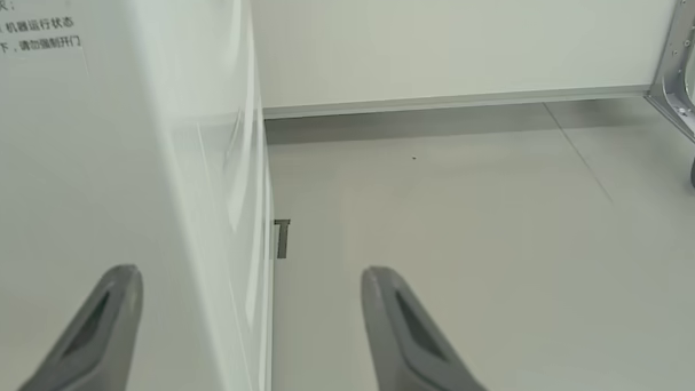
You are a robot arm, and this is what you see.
Prompt: Could you figure out which of point (9, 64) and point (230, 365) is farther away? Answer in a sentence.
Response: In terms of distance to the camera, between point (9, 64) and point (230, 365) the larger belongs to point (230, 365).

Prompt: Q: distance between point (230, 365) and point (65, 285), in centimetres? Answer in a sentence.
Response: The real-world distance between point (230, 365) and point (65, 285) is approximately 10.7 centimetres.

Prompt: I need to know: is point (605, 346) nearer the camera than point (81, 124) is?
Response: no

